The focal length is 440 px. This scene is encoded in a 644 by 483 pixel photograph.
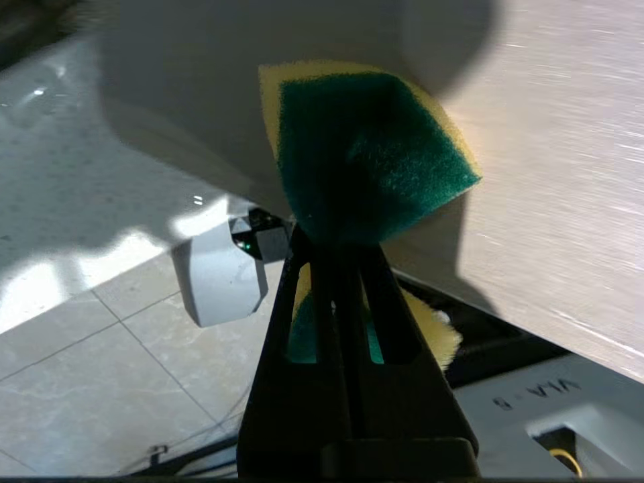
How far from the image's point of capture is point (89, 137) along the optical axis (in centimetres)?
17.7

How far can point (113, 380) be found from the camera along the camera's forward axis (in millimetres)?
1315

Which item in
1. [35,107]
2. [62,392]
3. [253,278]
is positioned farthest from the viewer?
[62,392]

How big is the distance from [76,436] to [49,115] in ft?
5.173

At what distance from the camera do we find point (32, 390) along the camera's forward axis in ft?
4.064

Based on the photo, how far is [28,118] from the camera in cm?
16.6

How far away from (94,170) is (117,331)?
120.2 centimetres

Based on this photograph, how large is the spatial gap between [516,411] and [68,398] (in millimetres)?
1408

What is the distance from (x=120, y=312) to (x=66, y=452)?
0.629 m

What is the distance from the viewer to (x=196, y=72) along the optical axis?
0.166 meters

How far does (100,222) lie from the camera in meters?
0.197

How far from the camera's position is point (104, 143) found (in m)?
0.180

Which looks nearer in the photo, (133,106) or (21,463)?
(133,106)

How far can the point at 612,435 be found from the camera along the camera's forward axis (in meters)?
0.304

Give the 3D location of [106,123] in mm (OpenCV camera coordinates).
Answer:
(-90, -49, 177)

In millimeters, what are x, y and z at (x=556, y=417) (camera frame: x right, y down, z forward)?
(154, 116, 295)

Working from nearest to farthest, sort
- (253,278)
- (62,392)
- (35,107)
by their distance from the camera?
(35,107)
(253,278)
(62,392)

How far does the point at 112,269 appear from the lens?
21.1 cm

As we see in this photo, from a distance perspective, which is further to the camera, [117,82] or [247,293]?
[247,293]

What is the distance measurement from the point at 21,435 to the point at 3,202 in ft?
5.036

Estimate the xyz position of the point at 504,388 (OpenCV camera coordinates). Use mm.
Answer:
(131, 106, 321)

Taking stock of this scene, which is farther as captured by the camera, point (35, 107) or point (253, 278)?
point (253, 278)

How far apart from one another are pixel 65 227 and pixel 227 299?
0.793 m
